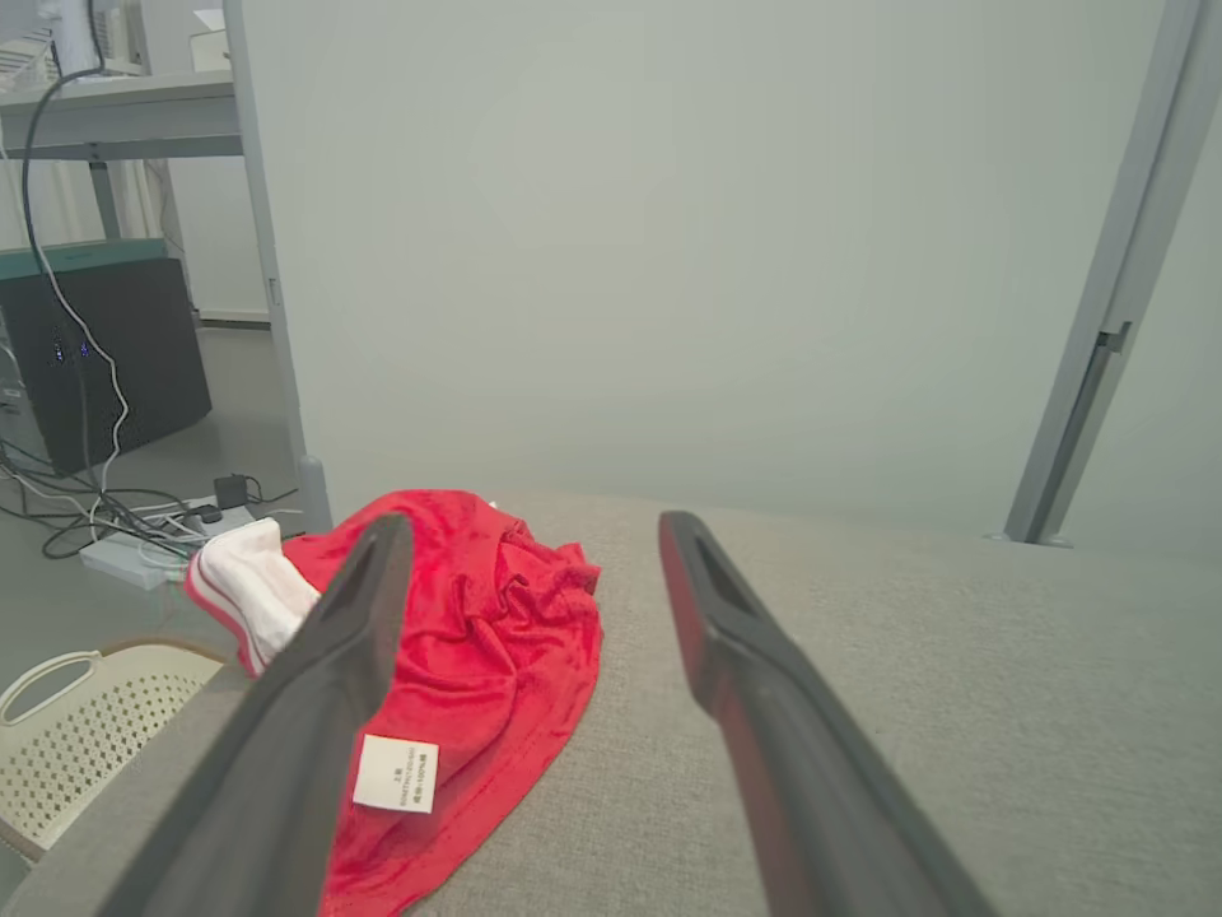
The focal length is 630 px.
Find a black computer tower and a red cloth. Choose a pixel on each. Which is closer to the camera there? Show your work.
Black computer tower: at (43, 364), depth ≈ 139.8 cm
Red cloth: at (502, 622), depth ≈ 35.1 cm
Compare the depths: 35.1 < 139.8
Answer: red cloth
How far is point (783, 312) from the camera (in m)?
0.727
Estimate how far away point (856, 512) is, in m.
0.800
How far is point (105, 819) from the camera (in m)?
0.282
